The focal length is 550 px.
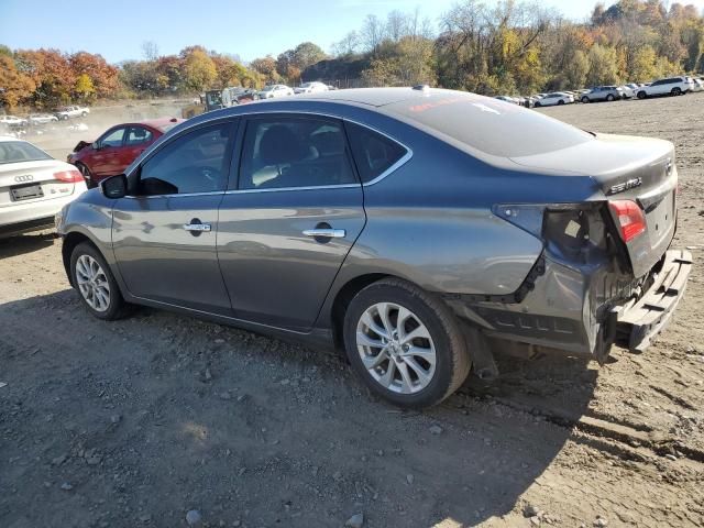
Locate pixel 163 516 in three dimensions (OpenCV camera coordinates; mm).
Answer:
(-870, 1164, 2555)

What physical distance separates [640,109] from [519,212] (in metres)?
33.5

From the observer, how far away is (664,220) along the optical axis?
3.04m

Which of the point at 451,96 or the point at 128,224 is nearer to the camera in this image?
the point at 451,96

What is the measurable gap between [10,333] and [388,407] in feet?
11.6

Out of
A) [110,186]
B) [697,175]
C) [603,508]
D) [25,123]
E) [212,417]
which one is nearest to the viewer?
[603,508]

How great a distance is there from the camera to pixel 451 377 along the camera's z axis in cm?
290

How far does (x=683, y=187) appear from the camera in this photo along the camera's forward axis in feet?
26.7

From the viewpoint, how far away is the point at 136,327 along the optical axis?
472cm

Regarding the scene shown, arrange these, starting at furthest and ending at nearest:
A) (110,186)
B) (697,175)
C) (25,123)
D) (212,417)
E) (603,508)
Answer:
(25,123)
(697,175)
(110,186)
(212,417)
(603,508)

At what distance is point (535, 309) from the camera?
2.56m

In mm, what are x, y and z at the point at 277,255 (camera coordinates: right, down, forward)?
(-456, -51, 3402)

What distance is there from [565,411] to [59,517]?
8.53 ft

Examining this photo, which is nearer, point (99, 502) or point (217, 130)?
point (99, 502)

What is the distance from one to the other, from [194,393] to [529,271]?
89.2 inches

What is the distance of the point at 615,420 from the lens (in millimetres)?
2912

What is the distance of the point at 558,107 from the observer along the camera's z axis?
2092 inches

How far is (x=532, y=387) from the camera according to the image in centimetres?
328

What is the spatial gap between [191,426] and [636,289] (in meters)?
2.56

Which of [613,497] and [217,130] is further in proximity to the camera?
[217,130]

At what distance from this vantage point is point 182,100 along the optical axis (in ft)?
249

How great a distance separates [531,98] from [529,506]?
6771 centimetres

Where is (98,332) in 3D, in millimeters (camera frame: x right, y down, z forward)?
(-2140, 580, 4676)
